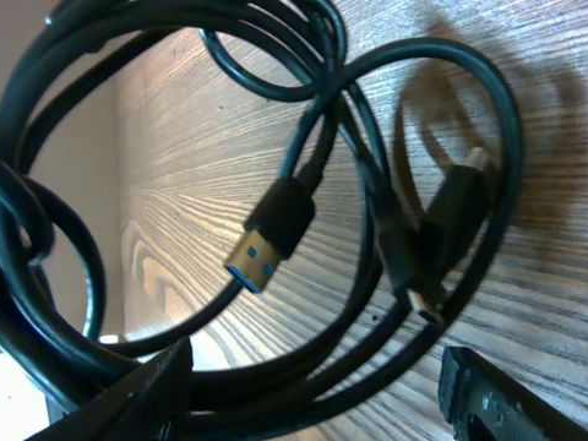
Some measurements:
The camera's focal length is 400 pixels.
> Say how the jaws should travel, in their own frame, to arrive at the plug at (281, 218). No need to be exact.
left 1 cm, up 2 cm, forward 4 cm
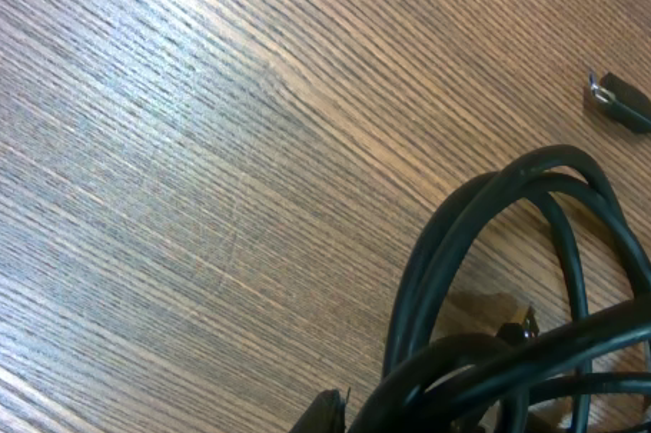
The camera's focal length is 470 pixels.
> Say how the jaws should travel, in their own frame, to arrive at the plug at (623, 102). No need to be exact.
right 9 cm, up 5 cm, forward 10 cm
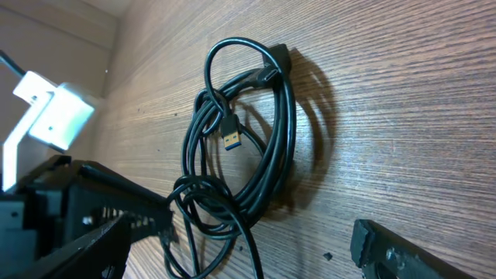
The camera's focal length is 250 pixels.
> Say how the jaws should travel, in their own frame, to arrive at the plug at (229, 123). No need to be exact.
left 1 cm, up 0 cm, forward 11 cm
